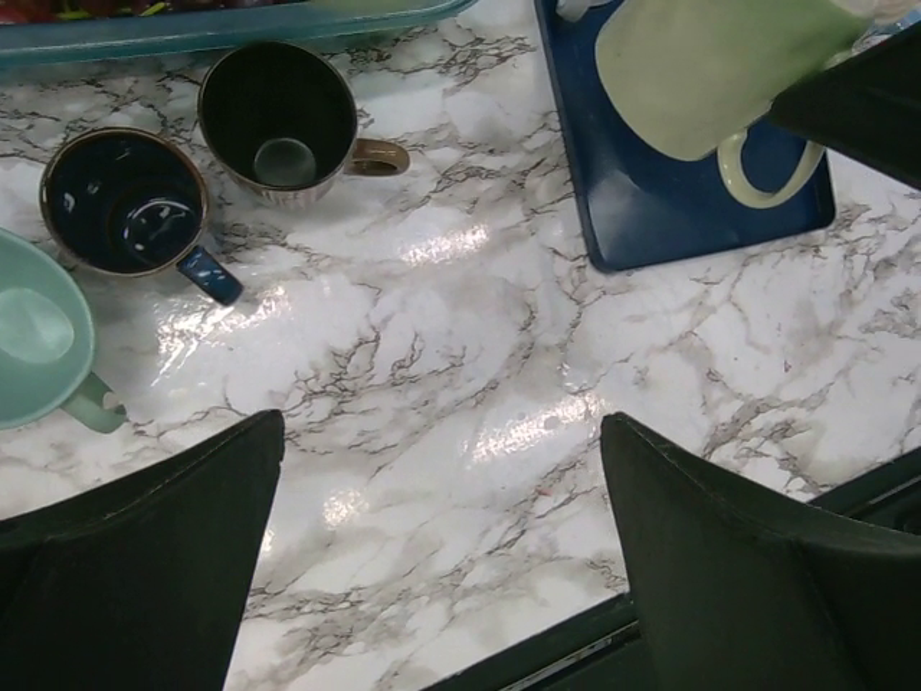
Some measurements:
How far does the green cup located at (46, 317) lie from the point of view of this shot?
0.292 m
Robot self-check: advance 0.12 m in gripper direction; still short of the tray located at (651, 208)? Yes or no?
yes
What advance is still needed to bring the fingertips level with the pale green mug located at (692, 71)?
0.166 m
How far left or right of the fingertips is the pale green mug located at (692, 71)?
right: 0.105 m
